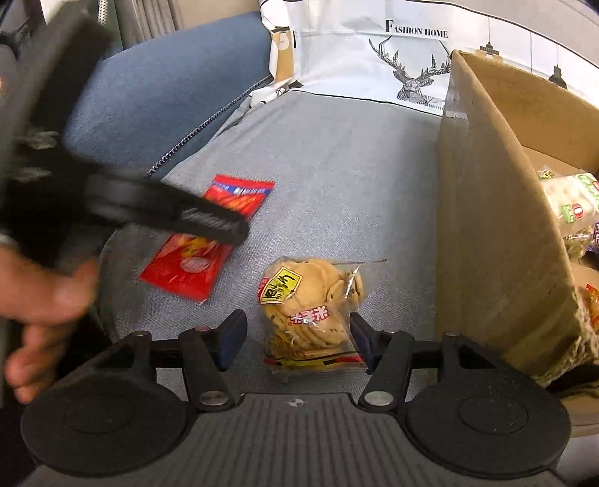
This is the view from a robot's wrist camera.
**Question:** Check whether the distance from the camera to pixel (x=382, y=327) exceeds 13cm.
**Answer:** yep

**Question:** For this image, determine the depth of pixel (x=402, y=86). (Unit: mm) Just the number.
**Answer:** 439

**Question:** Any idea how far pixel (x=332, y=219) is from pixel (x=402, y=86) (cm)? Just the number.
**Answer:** 38.7

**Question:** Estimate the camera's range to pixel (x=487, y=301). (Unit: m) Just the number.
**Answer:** 0.096

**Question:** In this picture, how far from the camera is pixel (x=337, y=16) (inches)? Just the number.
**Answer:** 16.5

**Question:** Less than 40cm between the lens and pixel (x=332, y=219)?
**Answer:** yep

